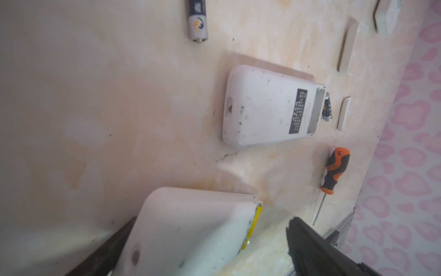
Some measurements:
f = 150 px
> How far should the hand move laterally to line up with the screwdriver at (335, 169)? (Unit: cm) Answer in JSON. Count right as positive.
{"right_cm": 20.7}
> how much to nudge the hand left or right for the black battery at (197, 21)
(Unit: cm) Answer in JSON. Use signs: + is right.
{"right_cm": -0.7}
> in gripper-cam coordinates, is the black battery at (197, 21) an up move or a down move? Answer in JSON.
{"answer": "up"}
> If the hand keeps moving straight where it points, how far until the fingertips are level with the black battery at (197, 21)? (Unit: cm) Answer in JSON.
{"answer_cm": 3.5}
